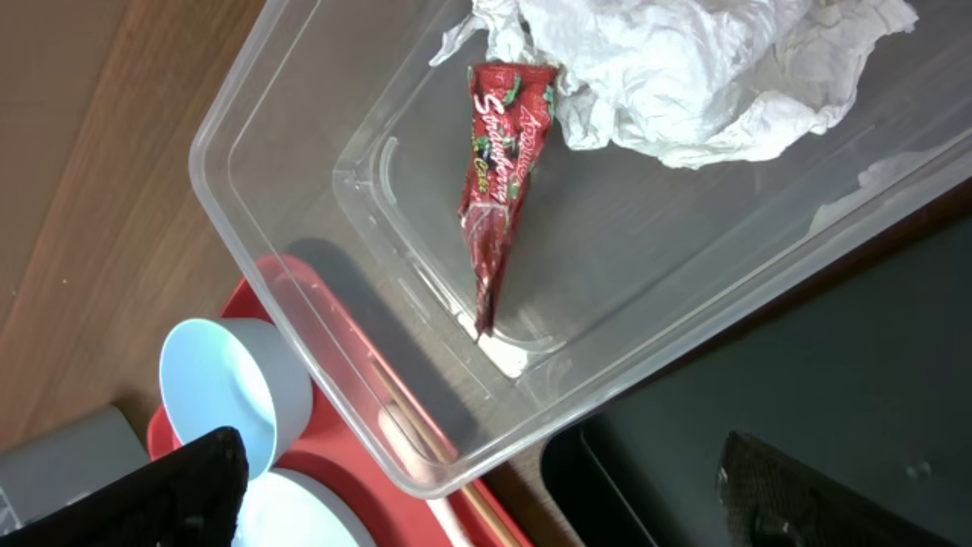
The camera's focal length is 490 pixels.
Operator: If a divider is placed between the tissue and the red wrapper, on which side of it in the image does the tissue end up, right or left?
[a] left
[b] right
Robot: b
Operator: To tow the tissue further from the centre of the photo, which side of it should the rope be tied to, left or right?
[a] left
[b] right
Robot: b
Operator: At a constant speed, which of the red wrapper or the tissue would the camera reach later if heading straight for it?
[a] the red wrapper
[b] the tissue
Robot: a
